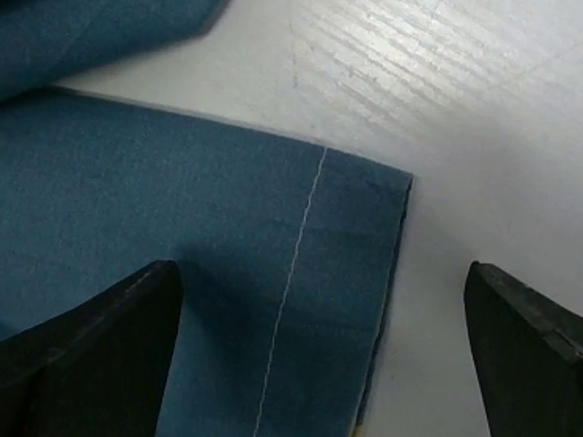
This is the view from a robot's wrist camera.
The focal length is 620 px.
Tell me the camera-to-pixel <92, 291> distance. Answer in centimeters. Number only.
16.2
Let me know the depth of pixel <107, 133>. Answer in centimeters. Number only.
15.8
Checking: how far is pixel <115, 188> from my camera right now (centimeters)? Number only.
15.8
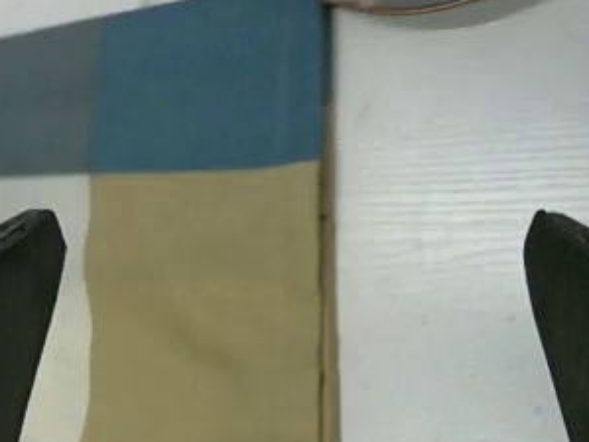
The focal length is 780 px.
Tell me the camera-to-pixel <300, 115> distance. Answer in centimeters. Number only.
36.8
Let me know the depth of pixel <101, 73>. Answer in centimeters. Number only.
43.5
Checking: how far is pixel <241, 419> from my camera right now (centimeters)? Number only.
37.7
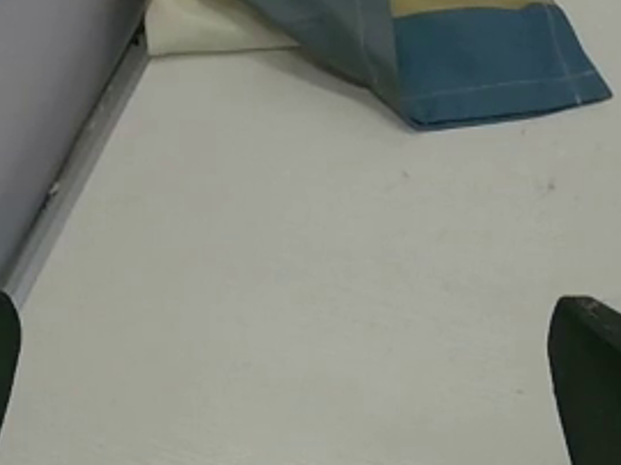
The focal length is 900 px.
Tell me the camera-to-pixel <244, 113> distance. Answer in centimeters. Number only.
60.0
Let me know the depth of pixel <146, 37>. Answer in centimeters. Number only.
63.1
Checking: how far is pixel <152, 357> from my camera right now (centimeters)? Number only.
51.4
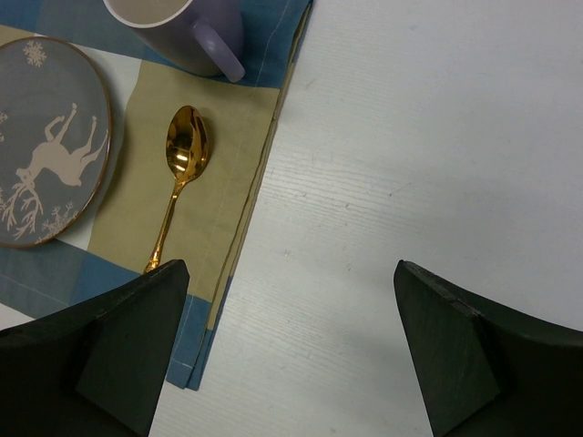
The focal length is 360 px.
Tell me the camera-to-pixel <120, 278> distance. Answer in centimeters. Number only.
33.5
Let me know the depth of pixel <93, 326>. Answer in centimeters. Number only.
8.1
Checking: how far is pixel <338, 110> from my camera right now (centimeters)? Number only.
30.2
